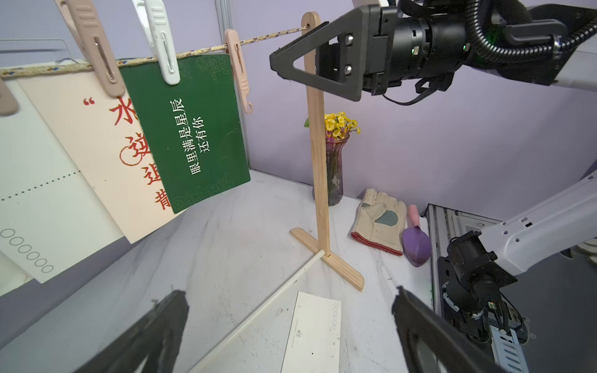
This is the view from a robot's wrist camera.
<question>In terms of distance to the camera, which is greater: the spot at (419, 328) or the spot at (53, 213)?</question>
<answer>spot at (53, 213)</answer>
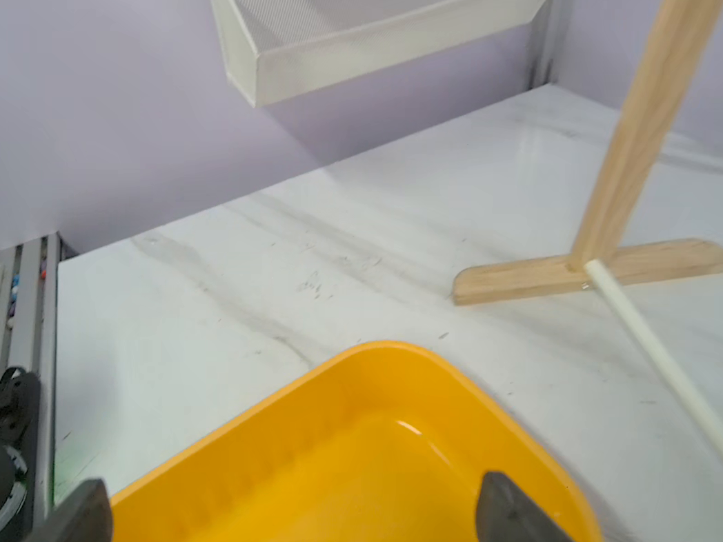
<question>In terms of distance to the camera, which is greater: the spot at (89, 497) or the spot at (397, 306)?</question>
<answer>spot at (397, 306)</answer>
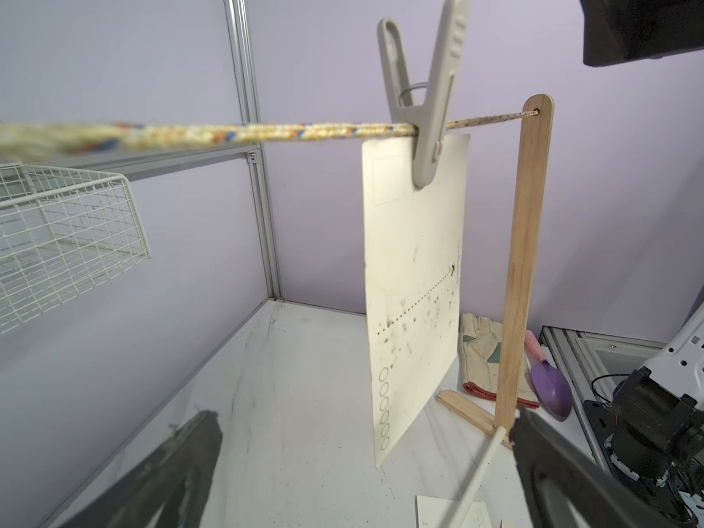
<question>In terms of distance to the camera, which is greater: the spot at (456, 46) or the spot at (670, 141)?</question>
<answer>spot at (670, 141)</answer>
